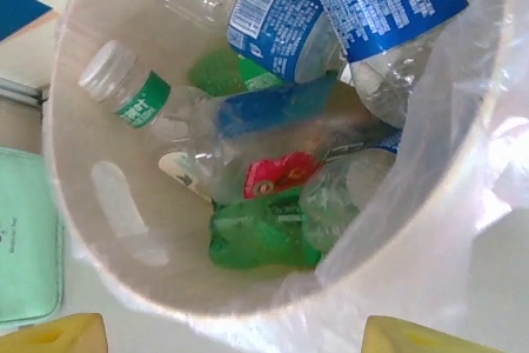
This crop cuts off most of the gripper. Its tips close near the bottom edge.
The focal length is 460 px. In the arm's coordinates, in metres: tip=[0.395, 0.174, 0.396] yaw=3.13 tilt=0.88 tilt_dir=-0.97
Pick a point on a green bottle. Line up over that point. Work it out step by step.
Green bottle: at (258, 233)
Where the gripper would land: (381, 309)
Offset right in the image ≈ -0.099 m
Offset up in the image ≈ 0.038 m
Image right, in the arm's axes = (cos(yaw), sin(yaw)) = (cos(3.13), sin(3.13)) = (-1.000, 0.012)
Image up, in the arm's axes = (-sin(yaw), cos(yaw)) = (-0.012, -1.000)
Move = offset right × image right + offset up × image up = -0.099 × (-1.000, 0.012) + 0.038 × (-0.012, -1.000) = (0.099, -0.039) m
New position = tip + move = (0.395, 0.174) + (0.099, -0.039) = (0.494, 0.135) m
Length of the move = √(0.099² + (-0.039)²) = 0.106 m
Lined up already (within 0.02 m)? 0.106 ≥ 0.02, so no
